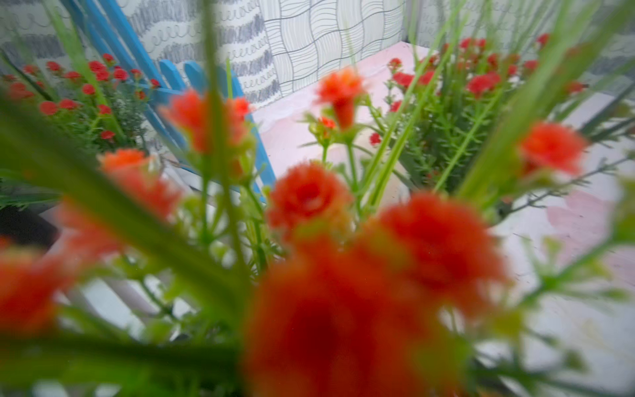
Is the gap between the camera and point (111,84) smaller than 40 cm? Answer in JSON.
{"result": true}
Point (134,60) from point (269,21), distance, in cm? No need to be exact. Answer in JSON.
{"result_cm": 30}
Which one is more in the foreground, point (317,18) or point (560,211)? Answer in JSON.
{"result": "point (560,211)"}
